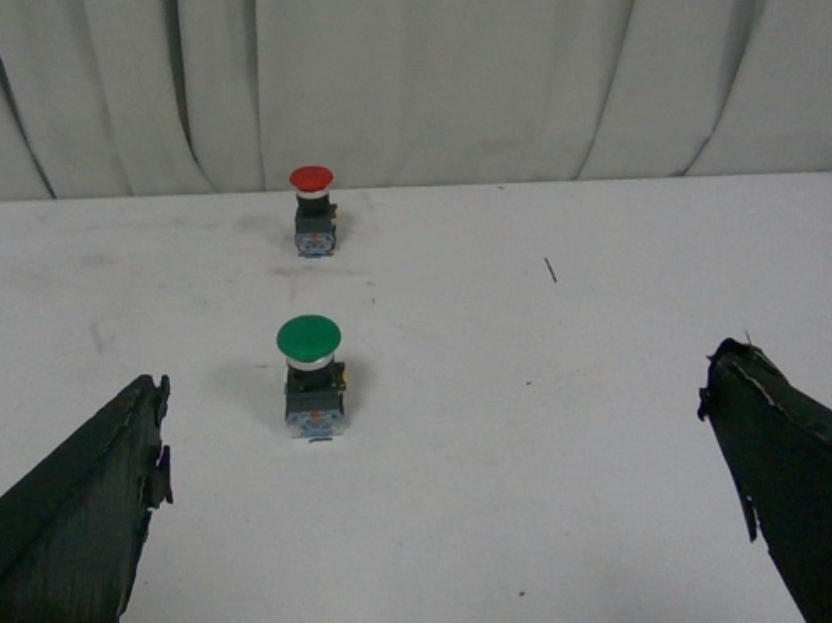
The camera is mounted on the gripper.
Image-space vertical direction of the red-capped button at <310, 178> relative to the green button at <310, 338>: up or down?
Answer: up
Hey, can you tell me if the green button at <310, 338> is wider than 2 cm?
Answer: yes
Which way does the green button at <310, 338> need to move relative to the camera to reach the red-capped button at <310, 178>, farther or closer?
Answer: farther
